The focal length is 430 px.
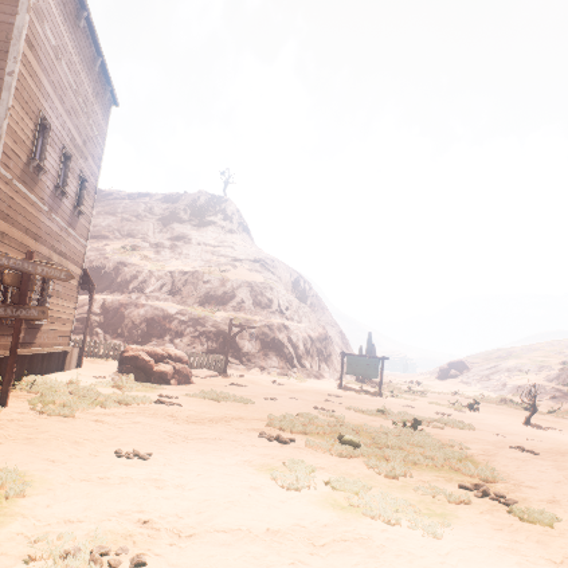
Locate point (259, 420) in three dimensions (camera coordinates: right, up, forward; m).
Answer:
(-0.67, -3.62, 11.18)

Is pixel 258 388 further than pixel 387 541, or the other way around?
pixel 258 388

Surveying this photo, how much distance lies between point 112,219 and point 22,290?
1672 inches

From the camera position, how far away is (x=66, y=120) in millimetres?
12538

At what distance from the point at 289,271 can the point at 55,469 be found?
47.9 meters

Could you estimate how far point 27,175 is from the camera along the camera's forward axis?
1038 centimetres

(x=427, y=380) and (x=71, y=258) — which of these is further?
(x=427, y=380)

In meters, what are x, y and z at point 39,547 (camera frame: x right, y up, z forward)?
(-2.17, -2.33, 3.59)

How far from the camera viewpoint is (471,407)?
2222cm

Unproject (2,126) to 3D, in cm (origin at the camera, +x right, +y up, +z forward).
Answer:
(-603, 334, 883)

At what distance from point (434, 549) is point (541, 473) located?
6.54 meters

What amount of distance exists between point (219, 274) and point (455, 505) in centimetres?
2971

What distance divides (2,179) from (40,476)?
6912mm

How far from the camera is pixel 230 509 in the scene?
513cm

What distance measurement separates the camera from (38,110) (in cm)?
1056

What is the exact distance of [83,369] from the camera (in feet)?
55.7

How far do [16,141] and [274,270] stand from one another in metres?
37.1

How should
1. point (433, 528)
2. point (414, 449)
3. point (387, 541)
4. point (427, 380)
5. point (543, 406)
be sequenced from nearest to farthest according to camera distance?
point (387, 541), point (433, 528), point (414, 449), point (543, 406), point (427, 380)

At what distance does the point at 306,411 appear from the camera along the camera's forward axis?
14.0 metres

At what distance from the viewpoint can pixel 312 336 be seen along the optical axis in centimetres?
3206

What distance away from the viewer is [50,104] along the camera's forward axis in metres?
11.2

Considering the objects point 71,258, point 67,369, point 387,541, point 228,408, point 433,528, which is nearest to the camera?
point 387,541

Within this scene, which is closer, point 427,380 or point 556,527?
point 556,527
